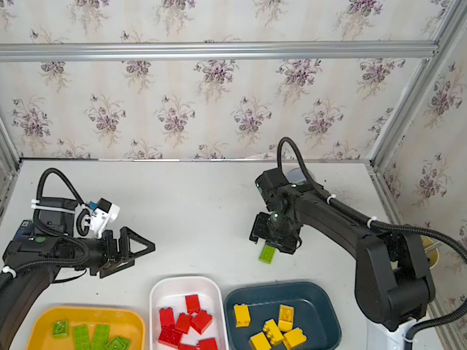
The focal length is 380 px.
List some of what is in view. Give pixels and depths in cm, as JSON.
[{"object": "long green lego brick", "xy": [81, 333], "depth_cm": 86.6}, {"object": "white plastic tray", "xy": [189, 313], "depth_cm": 89.9}]
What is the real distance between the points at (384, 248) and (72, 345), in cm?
66.7
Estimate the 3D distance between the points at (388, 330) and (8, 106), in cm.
112.4
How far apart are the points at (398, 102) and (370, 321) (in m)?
0.818
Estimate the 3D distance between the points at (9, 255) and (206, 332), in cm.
48.0
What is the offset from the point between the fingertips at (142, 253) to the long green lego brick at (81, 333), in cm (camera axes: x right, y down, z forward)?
-14.5, 18.8, 6.4
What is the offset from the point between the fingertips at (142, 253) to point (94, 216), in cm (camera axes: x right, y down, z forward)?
-9.5, -7.9, -2.4
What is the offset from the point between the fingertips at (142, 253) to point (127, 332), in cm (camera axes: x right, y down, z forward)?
-4.5, 19.0, 7.6
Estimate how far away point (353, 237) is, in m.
0.587
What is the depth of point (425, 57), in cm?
100.5
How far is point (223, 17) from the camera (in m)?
0.974
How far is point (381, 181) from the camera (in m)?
1.265
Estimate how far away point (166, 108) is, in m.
1.173
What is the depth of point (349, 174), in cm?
123.1
